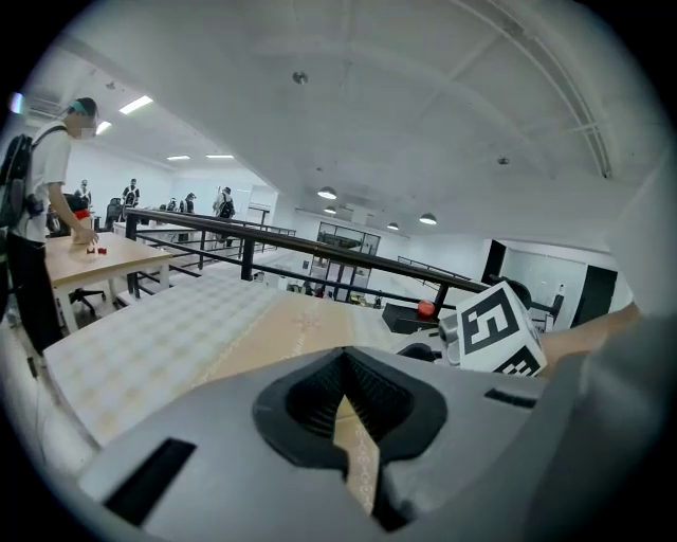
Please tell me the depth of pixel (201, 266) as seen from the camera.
Pixel (201, 266) sits about 226.5 centimetres away.
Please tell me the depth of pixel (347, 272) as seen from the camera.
Pixel (347, 272) sits about 819.5 centimetres away.
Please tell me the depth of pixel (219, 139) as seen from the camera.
Pixel (219, 139) sits about 171.8 centimetres away.
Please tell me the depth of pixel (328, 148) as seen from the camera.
Pixel (328, 148) sits about 372.3 centimetres away.
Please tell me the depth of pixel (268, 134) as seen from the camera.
Pixel (268, 134) sits about 259.8 centimetres away.
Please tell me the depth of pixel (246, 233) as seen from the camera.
Pixel (246, 233) sits about 95.0 centimetres away.
